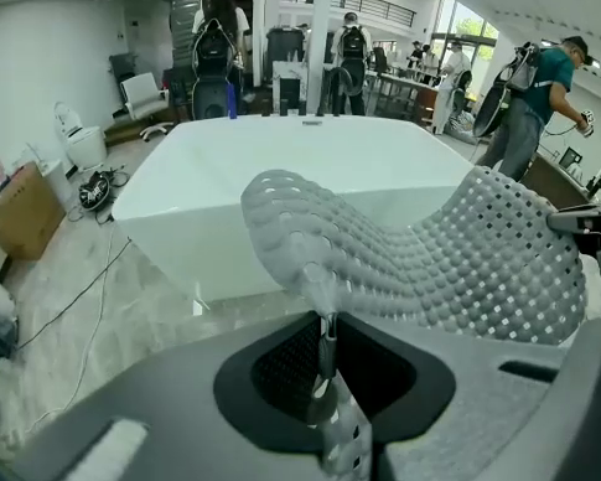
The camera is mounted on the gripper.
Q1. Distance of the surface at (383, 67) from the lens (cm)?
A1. 233.0

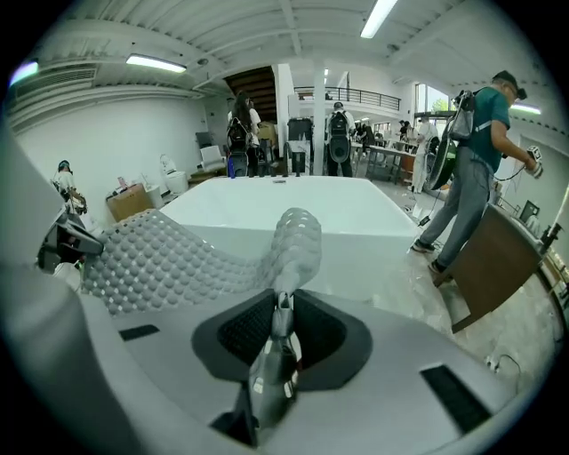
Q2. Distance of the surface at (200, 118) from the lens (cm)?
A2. 297.6

